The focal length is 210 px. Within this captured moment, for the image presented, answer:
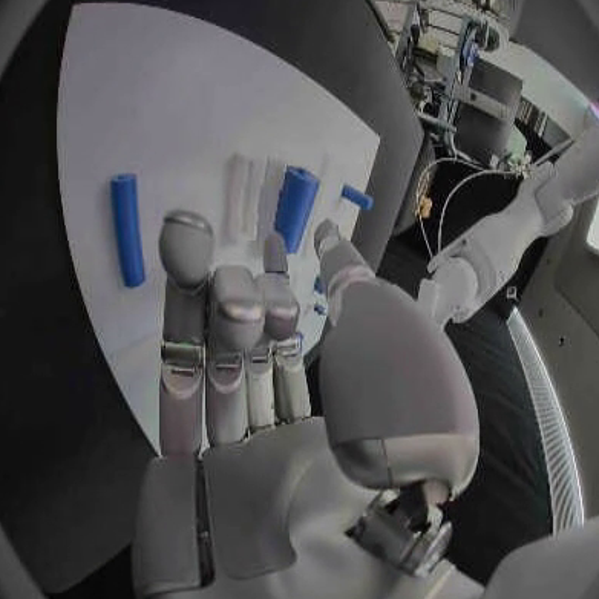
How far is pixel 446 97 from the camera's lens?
763mm

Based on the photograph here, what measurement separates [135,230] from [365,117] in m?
0.292

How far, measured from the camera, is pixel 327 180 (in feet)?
0.760

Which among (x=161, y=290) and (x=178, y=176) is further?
(x=161, y=290)

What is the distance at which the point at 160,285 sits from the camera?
133 mm

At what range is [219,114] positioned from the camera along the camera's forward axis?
0.360 feet

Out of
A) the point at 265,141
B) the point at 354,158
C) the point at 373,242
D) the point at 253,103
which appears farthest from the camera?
the point at 373,242

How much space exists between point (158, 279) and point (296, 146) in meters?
0.150

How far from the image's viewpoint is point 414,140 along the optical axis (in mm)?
460

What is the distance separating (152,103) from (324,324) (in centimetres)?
45.0

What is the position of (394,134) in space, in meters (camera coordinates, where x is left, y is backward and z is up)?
(-0.188, -0.337, 0.268)

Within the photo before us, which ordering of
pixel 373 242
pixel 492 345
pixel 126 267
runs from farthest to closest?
1. pixel 492 345
2. pixel 373 242
3. pixel 126 267

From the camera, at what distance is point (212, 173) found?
127mm

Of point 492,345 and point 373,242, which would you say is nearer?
point 373,242

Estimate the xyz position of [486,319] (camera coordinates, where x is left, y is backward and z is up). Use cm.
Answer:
(-238.8, -197.7, -20.3)

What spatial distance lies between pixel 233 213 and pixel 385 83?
11.34 inches

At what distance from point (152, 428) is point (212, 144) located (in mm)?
224

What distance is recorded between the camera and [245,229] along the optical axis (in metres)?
0.170

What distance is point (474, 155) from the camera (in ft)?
2.822

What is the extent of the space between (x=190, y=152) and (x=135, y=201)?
46 mm

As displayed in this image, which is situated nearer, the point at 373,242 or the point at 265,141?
the point at 265,141

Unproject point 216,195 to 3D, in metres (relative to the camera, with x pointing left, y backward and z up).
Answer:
(0.061, -0.138, 0.061)

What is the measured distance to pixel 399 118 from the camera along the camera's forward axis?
12.75 inches
